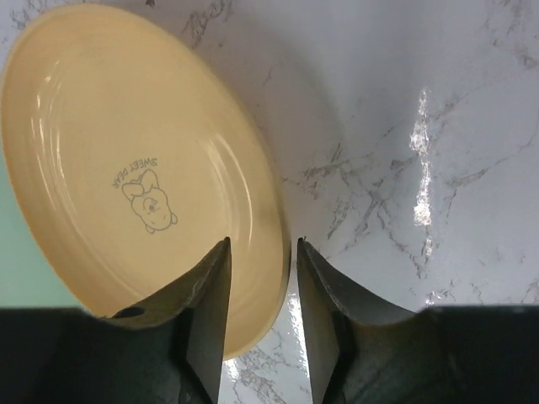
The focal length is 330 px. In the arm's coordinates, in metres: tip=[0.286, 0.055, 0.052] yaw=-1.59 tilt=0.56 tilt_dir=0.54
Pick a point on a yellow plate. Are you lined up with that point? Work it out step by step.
Yellow plate: at (137, 162)
Where the gripper would land: (277, 227)
Offset right in the image ≈ -0.085 m
Offset up in the image ≈ 0.026 m
Image right, in the arm's axes = (cos(yaw), sin(yaw)) = (cos(-1.59), sin(-1.59)) = (-0.019, -1.000)
Image up, in the arm's axes = (-sin(yaw), cos(yaw)) = (1.000, -0.019)
Move = offset right × image right + offset up × image up = -0.085 × (-0.019, -1.000) + 0.026 × (1.000, -0.019) = (0.028, 0.085) m
Goal = tip + move = (0.286, 0.055) + (0.028, 0.085) = (0.314, 0.140) m
Length of the move = √(0.028² + 0.085²) = 0.089 m
Lined up (within 0.02 m)? 0.089 ≥ 0.02, so no
